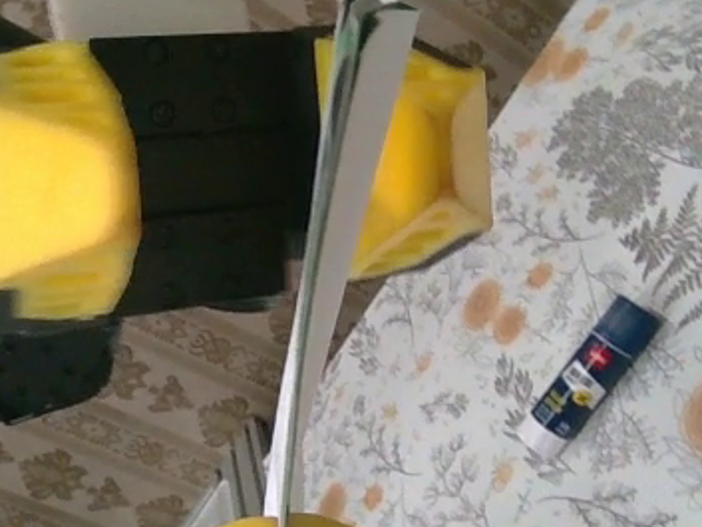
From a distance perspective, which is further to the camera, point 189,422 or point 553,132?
point 189,422

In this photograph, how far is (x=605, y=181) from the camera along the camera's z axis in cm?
52.3

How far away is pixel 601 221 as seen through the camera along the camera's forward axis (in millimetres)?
510

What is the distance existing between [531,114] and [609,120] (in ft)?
0.306

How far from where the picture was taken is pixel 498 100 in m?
0.756

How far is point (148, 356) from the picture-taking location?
2.525 feet

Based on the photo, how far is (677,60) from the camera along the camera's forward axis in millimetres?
520

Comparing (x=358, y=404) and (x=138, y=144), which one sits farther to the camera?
(x=358, y=404)

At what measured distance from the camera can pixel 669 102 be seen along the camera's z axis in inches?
19.97

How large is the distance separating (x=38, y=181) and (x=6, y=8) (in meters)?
0.588

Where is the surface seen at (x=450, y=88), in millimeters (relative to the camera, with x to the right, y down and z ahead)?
(19, -33, 150)

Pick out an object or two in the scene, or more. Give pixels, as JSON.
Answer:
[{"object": "sheet", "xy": [325, 239]}]

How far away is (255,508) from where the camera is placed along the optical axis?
0.727 metres

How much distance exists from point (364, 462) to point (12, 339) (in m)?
0.383

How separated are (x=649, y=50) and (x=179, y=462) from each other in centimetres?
59.8

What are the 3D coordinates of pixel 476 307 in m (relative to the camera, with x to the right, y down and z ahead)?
(0.090, 0.032, 0.582)

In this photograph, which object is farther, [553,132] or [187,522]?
[187,522]

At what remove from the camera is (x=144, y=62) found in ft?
0.595
